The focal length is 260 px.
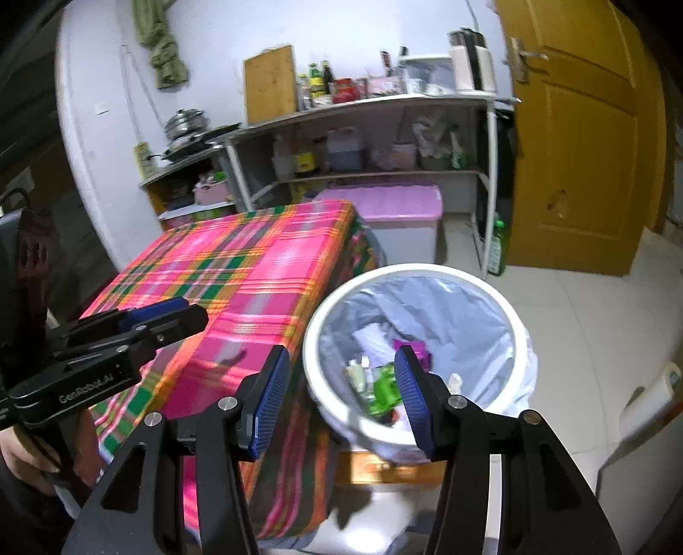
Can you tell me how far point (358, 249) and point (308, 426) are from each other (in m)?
0.359

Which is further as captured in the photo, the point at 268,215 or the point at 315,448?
the point at 268,215

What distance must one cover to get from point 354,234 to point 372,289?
7.44 inches

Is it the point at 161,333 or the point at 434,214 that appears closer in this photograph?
the point at 161,333

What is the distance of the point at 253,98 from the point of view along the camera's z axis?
1.094 m

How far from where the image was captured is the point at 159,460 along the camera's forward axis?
4.7 cm

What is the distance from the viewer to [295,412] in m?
0.250

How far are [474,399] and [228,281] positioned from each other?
369 millimetres

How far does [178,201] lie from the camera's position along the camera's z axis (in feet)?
4.141

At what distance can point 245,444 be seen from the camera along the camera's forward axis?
62 millimetres

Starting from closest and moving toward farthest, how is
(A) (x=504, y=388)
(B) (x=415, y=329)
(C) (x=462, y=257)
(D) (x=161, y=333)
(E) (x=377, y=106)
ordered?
(D) (x=161, y=333)
(A) (x=504, y=388)
(B) (x=415, y=329)
(E) (x=377, y=106)
(C) (x=462, y=257)

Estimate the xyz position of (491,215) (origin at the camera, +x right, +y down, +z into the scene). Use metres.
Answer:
(0.543, -0.256, 0.801)

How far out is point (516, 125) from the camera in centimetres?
65.5

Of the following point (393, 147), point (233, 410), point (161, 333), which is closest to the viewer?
point (233, 410)

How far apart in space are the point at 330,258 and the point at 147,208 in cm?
147.9

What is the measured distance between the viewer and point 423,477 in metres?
0.349

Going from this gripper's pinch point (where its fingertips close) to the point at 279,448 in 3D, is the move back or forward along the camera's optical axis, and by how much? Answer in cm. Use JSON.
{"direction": "forward", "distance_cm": 8.0}

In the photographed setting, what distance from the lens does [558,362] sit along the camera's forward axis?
0.621m

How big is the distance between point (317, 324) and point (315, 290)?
0.158ft

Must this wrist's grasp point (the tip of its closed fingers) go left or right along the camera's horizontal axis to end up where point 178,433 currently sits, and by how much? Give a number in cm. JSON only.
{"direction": "left", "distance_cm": 5.3}

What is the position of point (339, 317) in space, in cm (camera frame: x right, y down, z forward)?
(-0.1, 3.9, 33.8)

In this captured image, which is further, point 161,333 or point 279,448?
point 279,448

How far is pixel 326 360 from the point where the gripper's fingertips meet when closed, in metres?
0.165

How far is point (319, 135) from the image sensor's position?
45.23 inches

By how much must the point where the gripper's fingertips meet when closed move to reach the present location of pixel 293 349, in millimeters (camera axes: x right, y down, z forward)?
(-49, 29, 135)

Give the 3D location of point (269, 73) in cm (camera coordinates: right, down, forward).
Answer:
(-36.9, -112.0, 100.3)

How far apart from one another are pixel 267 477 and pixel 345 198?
104.5 centimetres
